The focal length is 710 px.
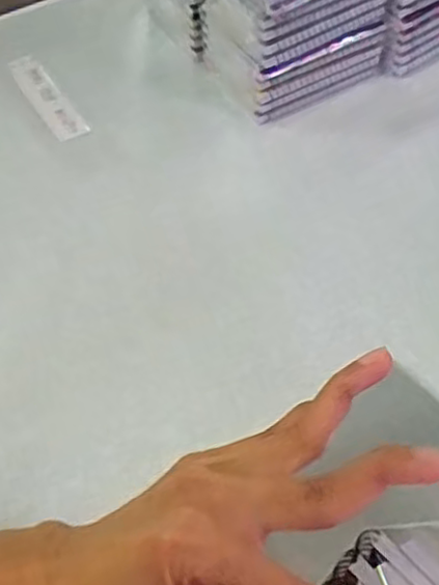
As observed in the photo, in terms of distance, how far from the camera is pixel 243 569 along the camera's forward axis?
0.801ft

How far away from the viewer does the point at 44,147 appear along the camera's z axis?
615 mm

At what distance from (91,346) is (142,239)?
9.5 centimetres

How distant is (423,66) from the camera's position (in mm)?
654

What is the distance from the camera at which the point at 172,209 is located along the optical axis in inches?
21.81

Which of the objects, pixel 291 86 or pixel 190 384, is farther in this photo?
pixel 291 86

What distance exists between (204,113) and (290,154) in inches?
3.65

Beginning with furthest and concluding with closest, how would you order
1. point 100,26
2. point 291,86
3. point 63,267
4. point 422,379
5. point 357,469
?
point 100,26 → point 291,86 → point 63,267 → point 422,379 → point 357,469

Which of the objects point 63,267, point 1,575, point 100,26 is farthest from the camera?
point 100,26

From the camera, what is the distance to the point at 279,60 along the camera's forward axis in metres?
0.573

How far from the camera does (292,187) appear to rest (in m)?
0.558

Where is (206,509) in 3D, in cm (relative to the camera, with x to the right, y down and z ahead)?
(-0.4, 7.5, 25.3)

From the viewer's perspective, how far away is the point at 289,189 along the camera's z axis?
1.824ft

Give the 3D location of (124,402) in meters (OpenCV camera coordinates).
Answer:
(-0.058, 0.069, 0.464)

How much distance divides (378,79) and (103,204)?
0.279 meters

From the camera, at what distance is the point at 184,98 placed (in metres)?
0.655

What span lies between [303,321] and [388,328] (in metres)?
0.059

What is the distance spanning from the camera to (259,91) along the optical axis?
587 mm

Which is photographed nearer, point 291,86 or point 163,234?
point 163,234

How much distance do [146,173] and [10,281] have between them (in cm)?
13.8

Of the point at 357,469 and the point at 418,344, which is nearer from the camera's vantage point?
the point at 357,469

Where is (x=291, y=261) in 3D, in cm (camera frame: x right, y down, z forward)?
(5.3, -2.3, 51.7)

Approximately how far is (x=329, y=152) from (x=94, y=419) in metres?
0.284
